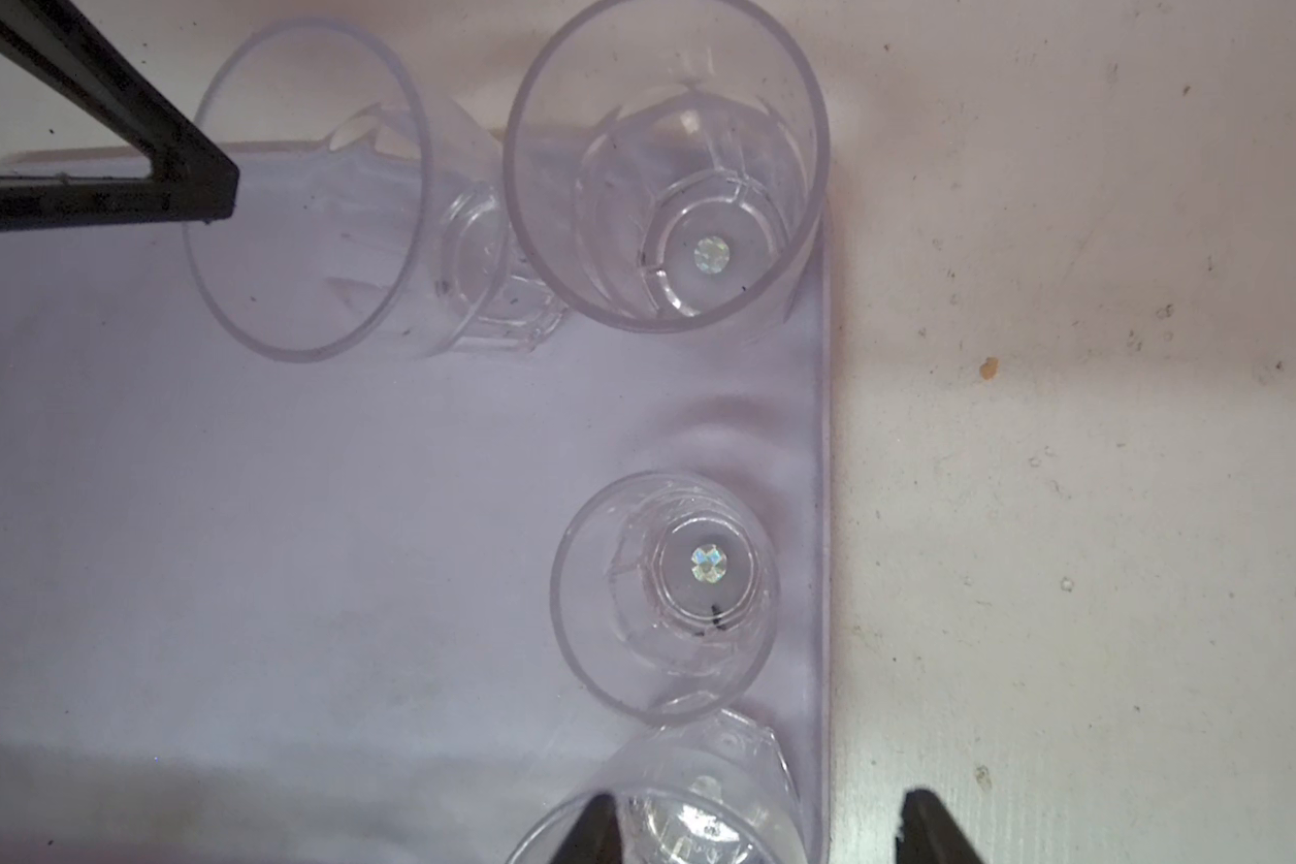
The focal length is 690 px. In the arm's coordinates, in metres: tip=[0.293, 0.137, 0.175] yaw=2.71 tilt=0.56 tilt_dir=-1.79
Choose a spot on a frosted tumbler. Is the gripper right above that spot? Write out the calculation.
Frosted tumbler: at (661, 220)
Going straight down, the gripper lands at: (800, 619)
Error right in the picture ~ -0.051 m
Error up in the picture ~ 0.139 m
Picture right, in the arm's axes = (cos(yaw), sin(yaw)) = (cos(2.71), sin(2.71)) = (-0.908, 0.418)
Picture up, in the arm's axes = (-sin(yaw), cos(yaw)) = (-0.418, -0.908)
Move = error right * picture right + error up * picture up = -0.051 * (-0.908, 0.418) + 0.139 * (-0.418, -0.908) = (-0.012, -0.148) m
Target = tip + move = (0.293, 0.137) + (-0.012, -0.148) = (0.281, -0.011) m
Length of the move = sqrt((-0.012)**2 + (-0.148)**2) = 0.148 m
Lined up (within 0.02 m)? 0.148 >= 0.02, so no
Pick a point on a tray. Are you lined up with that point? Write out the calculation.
Tray: at (243, 684)
Going straight down, the gripper lands at: (800, 619)
Error right in the picture ~ -0.221 m
Error up in the picture ~ -0.028 m
Picture right, in the arm's axes = (cos(yaw), sin(yaw)) = (cos(2.71), sin(2.71)) = (-0.908, 0.418)
Picture up, in the arm's axes = (-sin(yaw), cos(yaw)) = (-0.418, -0.908)
Move = error right * picture right + error up * picture up = -0.221 * (-0.908, 0.418) + (-0.028) * (-0.418, -0.908) = (0.212, -0.067) m
Target = tip + move = (0.293, 0.137) + (0.212, -0.067) = (0.505, 0.070) m
Length of the move = sqrt(0.212**2 + (-0.067)**2) = 0.222 m
Lined up (within 0.02 m)? 0.222 >= 0.02, so no
